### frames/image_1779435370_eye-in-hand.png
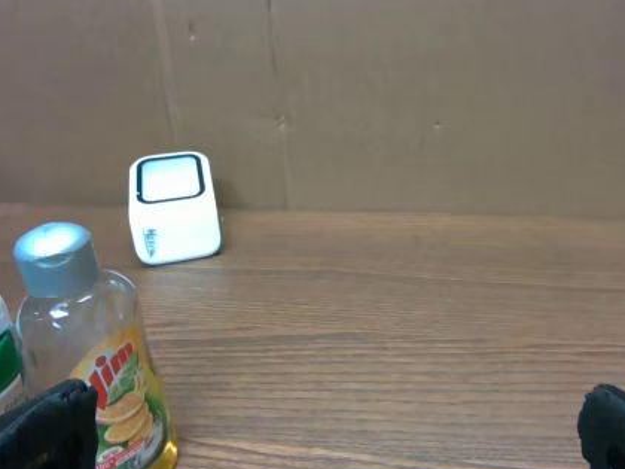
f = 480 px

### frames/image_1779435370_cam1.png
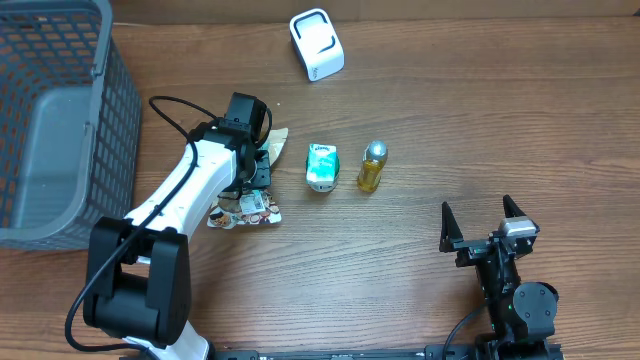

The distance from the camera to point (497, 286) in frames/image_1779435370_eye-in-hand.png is 45.6 cm.
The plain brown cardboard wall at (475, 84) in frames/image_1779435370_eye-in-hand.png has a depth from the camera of 54.1 cm.
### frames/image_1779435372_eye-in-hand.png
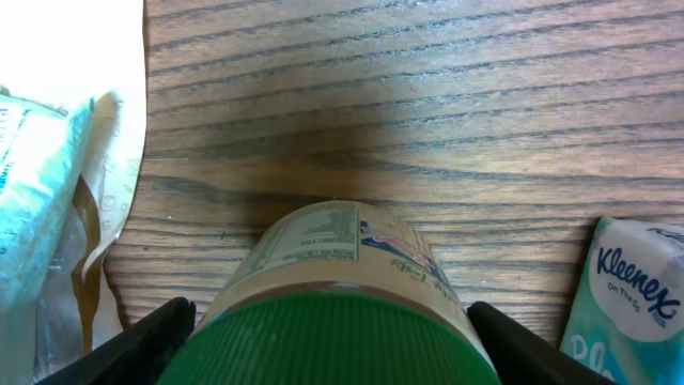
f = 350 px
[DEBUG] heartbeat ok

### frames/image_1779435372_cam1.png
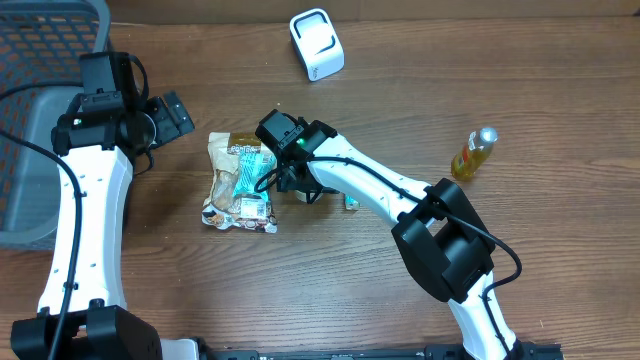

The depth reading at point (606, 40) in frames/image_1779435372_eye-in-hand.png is 10.3 cm.
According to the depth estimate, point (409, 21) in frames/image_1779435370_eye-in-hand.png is 52.8 cm from the camera.
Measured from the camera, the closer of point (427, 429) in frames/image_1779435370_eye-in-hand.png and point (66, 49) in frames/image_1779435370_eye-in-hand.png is point (427, 429) in frames/image_1779435370_eye-in-hand.png.
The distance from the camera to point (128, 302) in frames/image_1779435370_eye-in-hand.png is 25.5 cm.
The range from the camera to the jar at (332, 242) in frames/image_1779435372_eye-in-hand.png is 8.1 cm.
